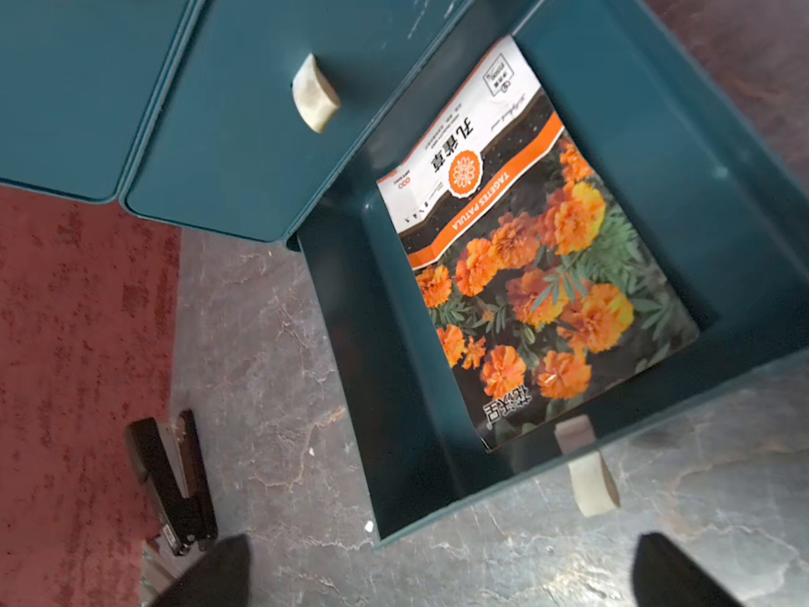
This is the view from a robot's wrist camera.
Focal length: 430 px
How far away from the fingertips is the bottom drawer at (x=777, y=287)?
roughly 147 mm
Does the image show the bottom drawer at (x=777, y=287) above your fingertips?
yes
